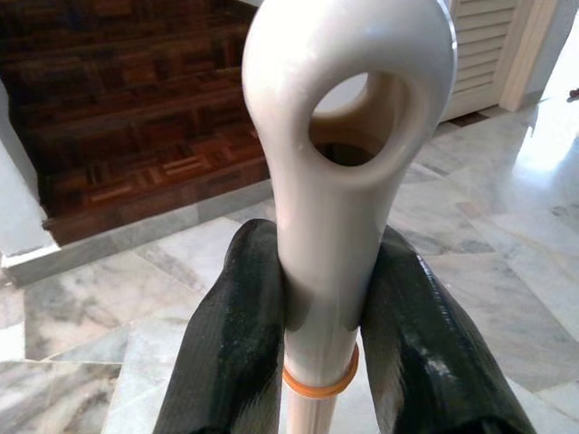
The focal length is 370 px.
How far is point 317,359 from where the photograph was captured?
0.313ft

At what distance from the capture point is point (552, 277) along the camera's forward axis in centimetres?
104.1

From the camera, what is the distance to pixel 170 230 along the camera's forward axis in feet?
3.982

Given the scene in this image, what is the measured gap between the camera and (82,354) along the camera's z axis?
2.906 ft

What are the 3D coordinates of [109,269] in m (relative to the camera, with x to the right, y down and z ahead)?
(-0.551, 0.160, 1.102)

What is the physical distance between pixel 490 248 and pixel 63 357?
121.4 cm

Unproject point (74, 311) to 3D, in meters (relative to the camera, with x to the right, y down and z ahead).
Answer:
(-0.586, 0.255, 0.986)

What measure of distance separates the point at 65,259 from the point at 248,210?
22.80 inches

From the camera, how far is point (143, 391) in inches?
32.17

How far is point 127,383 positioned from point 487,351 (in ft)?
3.073

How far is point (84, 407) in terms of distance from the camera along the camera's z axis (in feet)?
2.606

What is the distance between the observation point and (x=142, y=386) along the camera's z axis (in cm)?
82.4

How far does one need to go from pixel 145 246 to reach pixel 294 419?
3.787 ft

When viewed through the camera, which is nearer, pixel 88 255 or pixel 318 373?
pixel 318 373

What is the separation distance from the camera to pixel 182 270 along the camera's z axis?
1.092m

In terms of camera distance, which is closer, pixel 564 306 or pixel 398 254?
pixel 398 254

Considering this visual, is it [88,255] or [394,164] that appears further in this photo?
[88,255]

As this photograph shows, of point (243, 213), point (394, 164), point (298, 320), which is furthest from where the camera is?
point (243, 213)

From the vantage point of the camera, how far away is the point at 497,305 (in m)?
0.970

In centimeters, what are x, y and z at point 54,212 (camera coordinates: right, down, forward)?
(-67.1, -1.0, 103.6)

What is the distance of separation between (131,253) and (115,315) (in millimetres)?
238

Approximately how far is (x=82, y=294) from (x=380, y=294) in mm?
1150

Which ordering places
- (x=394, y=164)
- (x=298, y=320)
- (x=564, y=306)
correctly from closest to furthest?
(x=394, y=164) < (x=298, y=320) < (x=564, y=306)
